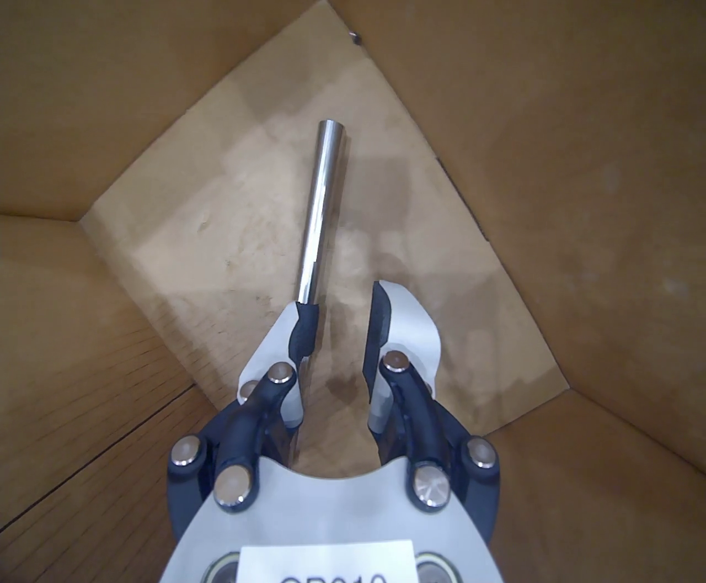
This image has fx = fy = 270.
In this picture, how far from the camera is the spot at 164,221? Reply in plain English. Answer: I'd estimate 18.0 cm.
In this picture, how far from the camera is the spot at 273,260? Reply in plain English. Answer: I'd estimate 18.1 cm.
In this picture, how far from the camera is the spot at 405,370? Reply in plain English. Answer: I'd estimate 8.8 cm.
